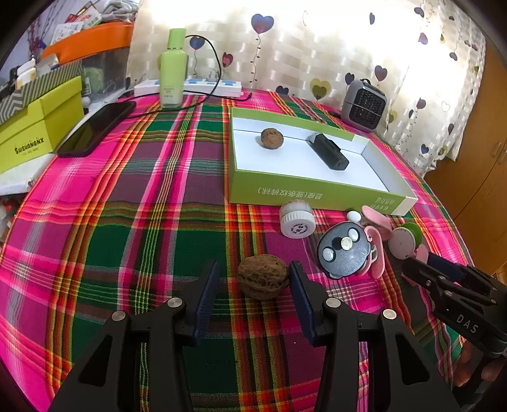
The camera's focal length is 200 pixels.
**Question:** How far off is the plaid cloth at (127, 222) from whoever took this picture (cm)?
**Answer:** Roughly 13.3 cm.

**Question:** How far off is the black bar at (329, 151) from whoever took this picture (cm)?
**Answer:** Roughly 23.7 cm.

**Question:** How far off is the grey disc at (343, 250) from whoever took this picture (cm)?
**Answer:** Roughly 13.6 cm.

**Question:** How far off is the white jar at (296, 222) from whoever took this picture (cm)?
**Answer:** Roughly 13.9 cm.

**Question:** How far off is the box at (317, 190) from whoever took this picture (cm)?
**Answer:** Roughly 16.1 cm.

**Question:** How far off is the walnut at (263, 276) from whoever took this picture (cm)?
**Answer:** Roughly 10.5 cm.

